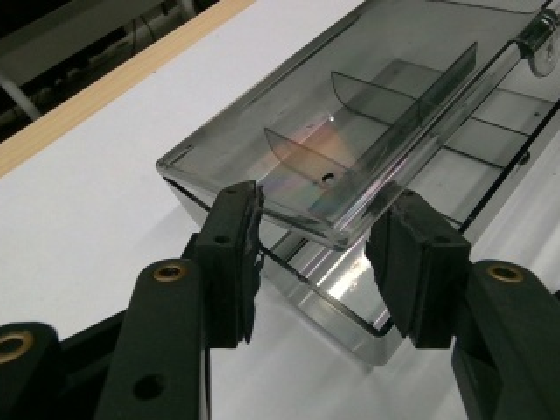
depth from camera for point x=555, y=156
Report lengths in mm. Roughly 185 millimetres
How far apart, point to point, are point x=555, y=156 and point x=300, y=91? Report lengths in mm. Roughly 137 millimetres
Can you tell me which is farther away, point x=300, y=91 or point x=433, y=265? Point x=300, y=91
